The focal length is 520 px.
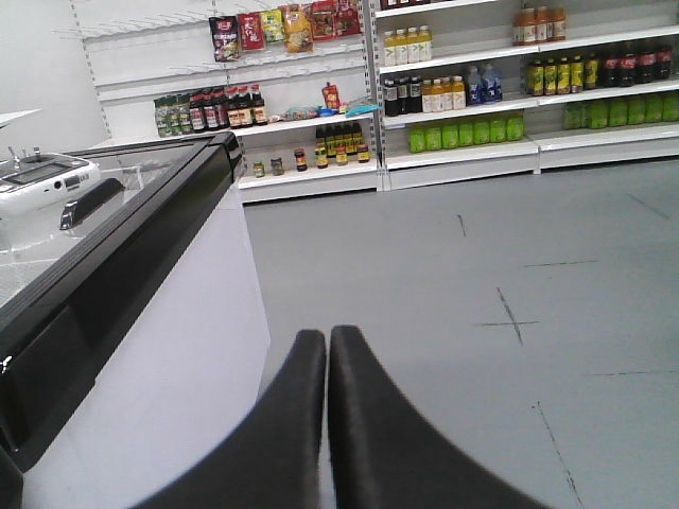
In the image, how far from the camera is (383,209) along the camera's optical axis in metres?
2.934

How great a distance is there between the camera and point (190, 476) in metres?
0.077

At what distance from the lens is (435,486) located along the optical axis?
0.074 metres

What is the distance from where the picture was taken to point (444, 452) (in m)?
0.083

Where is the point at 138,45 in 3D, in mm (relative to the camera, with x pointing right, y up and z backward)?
(-1211, 1209, -3402)

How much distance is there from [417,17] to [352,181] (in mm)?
1086

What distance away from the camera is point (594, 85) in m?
3.120

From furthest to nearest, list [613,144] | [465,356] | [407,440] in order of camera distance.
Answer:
1. [613,144]
2. [465,356]
3. [407,440]

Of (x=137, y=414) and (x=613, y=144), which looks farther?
(x=613, y=144)

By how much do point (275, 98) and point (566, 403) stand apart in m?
2.676

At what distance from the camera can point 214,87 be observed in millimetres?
3454

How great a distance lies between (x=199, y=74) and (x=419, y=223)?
1.808 metres

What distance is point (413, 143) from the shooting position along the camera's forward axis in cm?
331.7

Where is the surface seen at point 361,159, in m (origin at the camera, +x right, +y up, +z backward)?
(0.221, 0.462, -3.319)

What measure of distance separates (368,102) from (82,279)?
3053 millimetres

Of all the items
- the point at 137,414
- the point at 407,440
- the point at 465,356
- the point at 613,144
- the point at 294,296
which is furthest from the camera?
the point at 613,144

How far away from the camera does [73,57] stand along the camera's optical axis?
333.0 cm

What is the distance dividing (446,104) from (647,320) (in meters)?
1.793

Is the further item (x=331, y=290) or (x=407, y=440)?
(x=331, y=290)

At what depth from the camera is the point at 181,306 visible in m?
0.733

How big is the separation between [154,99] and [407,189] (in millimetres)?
1797

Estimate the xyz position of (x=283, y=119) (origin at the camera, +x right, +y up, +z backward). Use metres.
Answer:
(-0.265, 0.704, -3.259)

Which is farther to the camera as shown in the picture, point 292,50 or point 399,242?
point 292,50
